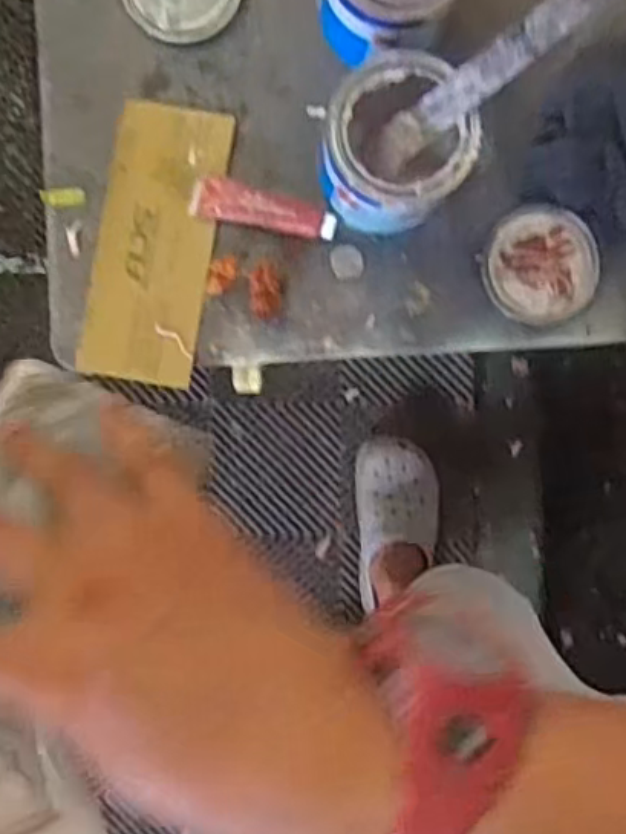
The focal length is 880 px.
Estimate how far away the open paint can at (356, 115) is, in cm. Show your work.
Edge pixels: (400, 49), (400, 233)
Real size ≈ 14.1 cm
Size in the image = 233 - 49 = 184 px
Distance from the camera = focal length × real size / size in the image = 880 × 14.1 / 184 = 67.4 cm
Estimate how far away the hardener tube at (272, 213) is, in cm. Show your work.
Edge pixels: (192, 195), (337, 223)
Real size ≈ 12.1 cm
Size in the image = √((337 - 192)² + (223 - 195)²) = 148 px
Distance from the camera = focal length × real size / size in the image = 880 × 12.1 / 148 = 71.9 cm
